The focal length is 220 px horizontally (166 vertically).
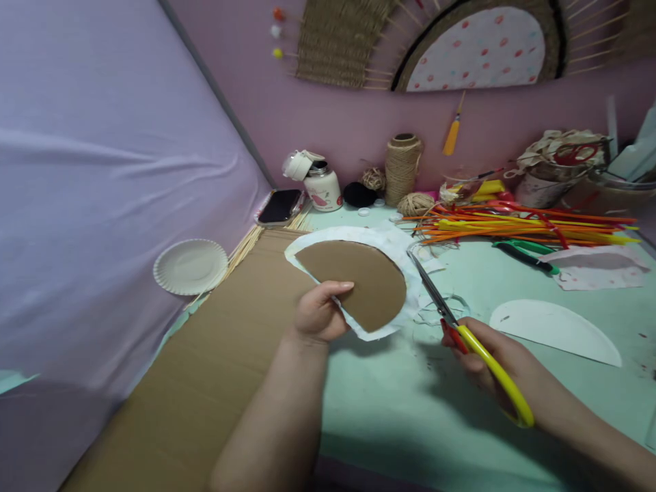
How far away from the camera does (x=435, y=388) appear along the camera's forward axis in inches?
10.27

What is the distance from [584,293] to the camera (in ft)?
1.002

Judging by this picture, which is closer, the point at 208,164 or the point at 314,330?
the point at 314,330

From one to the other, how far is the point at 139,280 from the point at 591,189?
744 mm

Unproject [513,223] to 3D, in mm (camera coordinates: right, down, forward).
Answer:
(338, -55, 371)

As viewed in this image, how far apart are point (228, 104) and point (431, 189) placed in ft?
1.610

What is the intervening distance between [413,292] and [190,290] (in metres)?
0.391

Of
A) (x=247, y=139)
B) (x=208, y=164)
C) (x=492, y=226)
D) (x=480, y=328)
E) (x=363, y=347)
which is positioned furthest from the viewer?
(x=247, y=139)

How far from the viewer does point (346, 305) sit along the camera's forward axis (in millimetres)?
243

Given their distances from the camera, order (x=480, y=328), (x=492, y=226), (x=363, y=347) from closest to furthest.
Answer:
1. (x=480, y=328)
2. (x=363, y=347)
3. (x=492, y=226)

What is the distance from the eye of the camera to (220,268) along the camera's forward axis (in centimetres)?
46.6

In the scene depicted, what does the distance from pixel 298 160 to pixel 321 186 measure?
84mm

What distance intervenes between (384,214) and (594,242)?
37.5 centimetres

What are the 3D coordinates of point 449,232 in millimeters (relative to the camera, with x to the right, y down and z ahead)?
(242, -35, 412)

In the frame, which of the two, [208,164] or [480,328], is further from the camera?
[208,164]

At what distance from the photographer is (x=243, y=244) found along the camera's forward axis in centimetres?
52.2

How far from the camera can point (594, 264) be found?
0.316m

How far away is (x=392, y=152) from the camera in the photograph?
0.404 m

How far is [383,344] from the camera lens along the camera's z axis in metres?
0.309

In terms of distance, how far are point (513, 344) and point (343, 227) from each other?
22.0 cm

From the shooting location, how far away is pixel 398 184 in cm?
46.4

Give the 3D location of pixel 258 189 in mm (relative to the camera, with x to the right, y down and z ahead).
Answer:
(-180, -197, 574)

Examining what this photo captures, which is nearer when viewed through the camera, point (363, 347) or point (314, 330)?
point (314, 330)
